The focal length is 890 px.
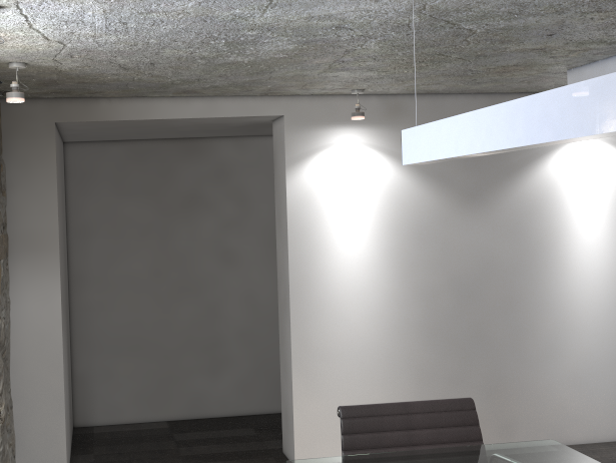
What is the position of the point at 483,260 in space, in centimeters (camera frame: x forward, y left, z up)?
(541, -104, -17)

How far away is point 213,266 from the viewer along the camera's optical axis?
21.0ft

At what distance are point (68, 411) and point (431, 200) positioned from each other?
255 centimetres

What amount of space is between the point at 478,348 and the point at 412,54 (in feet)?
7.19

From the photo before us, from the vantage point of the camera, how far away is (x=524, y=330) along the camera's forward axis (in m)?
5.48

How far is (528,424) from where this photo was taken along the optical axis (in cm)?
550

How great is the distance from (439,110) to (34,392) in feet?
9.30

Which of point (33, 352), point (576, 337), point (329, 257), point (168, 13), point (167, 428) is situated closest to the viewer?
point (168, 13)

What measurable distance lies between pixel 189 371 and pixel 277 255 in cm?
145

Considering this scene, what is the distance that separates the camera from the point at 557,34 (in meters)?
3.57

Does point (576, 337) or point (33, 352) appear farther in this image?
point (576, 337)

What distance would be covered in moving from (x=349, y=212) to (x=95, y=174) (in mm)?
2012

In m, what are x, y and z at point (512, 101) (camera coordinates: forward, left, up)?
(2.13, -0.48, 0.31)

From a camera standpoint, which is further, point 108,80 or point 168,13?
point 108,80

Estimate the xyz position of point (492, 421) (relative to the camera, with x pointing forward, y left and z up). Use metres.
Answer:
(5.45, -1.10, -1.14)

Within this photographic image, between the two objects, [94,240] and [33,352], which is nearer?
[33,352]

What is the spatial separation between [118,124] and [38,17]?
7.54ft

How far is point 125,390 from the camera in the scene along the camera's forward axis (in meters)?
6.26

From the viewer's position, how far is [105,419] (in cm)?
623

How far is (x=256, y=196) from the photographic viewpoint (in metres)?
6.46

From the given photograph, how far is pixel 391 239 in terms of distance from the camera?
17.3 ft

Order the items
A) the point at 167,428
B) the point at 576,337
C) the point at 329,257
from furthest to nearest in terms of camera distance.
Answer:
the point at 167,428 → the point at 576,337 → the point at 329,257

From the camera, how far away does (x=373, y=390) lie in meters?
5.26
